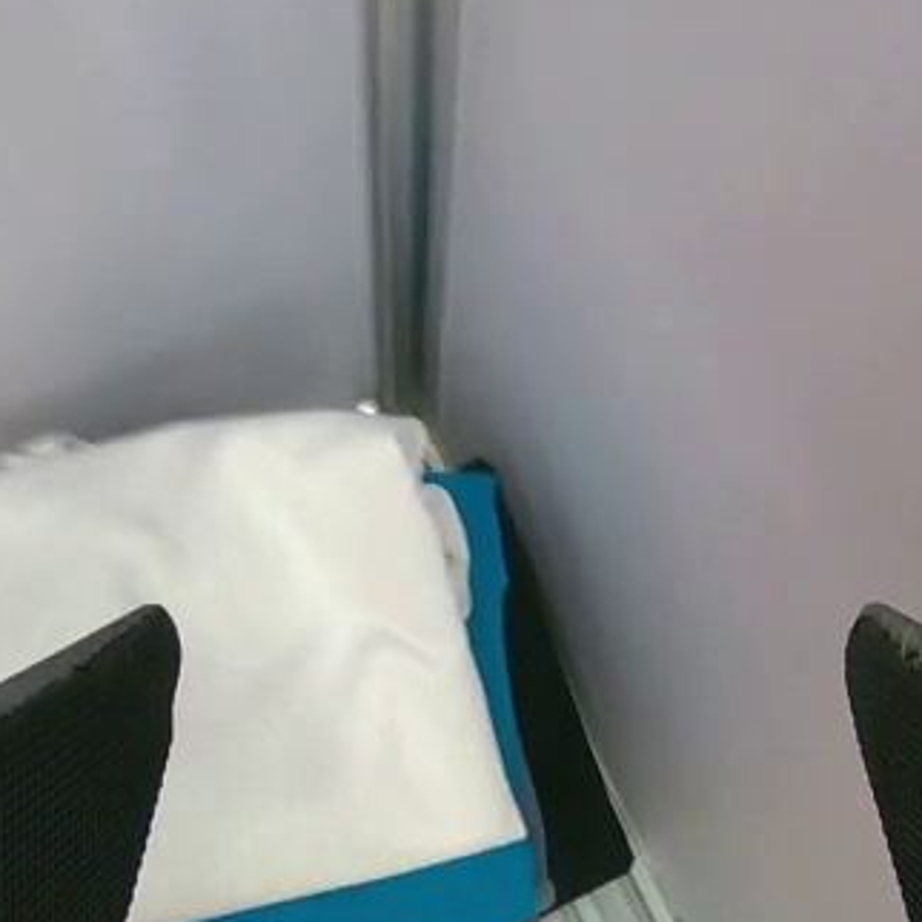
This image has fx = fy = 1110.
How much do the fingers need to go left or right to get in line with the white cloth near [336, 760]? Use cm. 6.8 centimeters left or so.
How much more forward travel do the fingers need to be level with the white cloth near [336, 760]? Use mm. That'd be 106 millimeters.
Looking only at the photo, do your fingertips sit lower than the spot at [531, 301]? Yes.
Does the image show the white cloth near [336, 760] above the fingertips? No.
